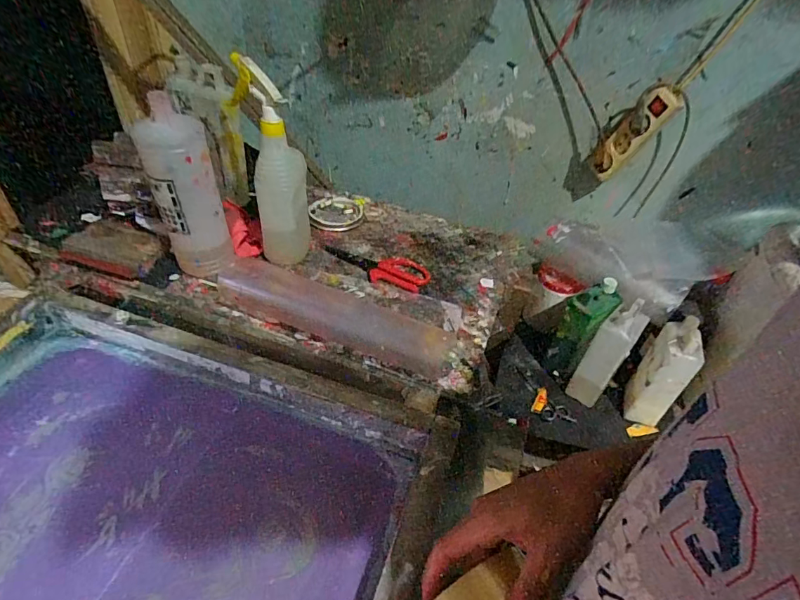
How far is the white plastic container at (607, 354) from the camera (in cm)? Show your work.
Opposite edges: (640, 299), (578, 401)
Physical span across the line of sight ~ 22.9 cm
Span in pixels = sqrt((640 - 578)**2 + (401 - 299)**2) = 119 px
Focal length ~ 460 px
Depth = focal length * physical span / span in pixels = 460 * 22.9 / 119 = 88.5 cm
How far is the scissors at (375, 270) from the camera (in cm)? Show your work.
Opposite edges: (324, 249), (430, 277)
Physical span across the line of sight ~ 17.5 cm
Span in pixels = sqrt((430 - 324)**2 + (277 - 249)**2) = 110 px
Depth = focal length * physical span / span in pixels = 460 * 17.5 / 110 = 73.2 cm
